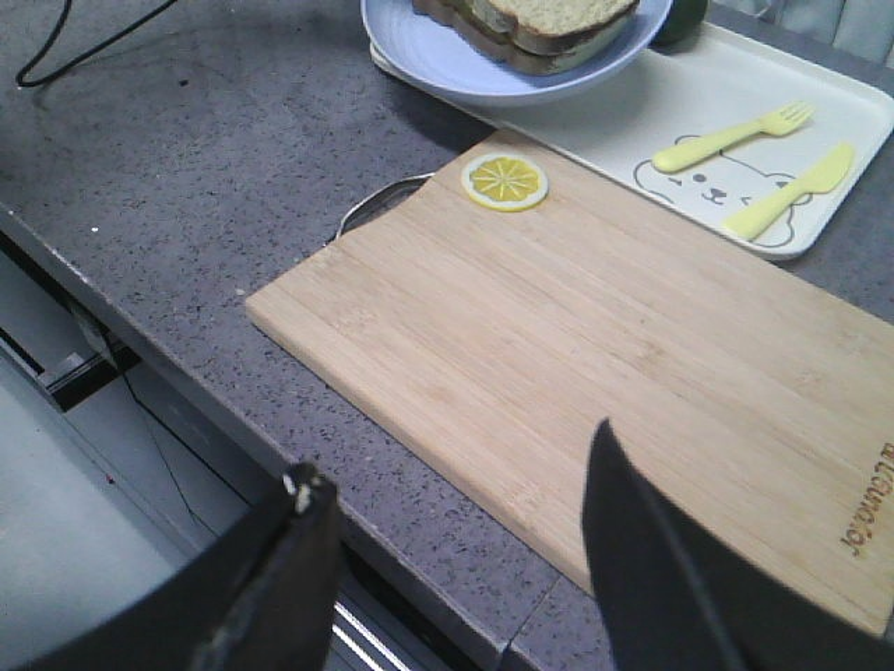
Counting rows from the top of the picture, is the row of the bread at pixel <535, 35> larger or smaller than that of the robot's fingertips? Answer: smaller
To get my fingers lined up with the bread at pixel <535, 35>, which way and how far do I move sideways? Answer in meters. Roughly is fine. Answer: right: 0.06 meters
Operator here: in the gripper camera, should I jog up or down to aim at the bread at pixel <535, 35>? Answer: up
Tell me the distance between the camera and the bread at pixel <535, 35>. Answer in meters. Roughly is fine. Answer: 0.49 meters
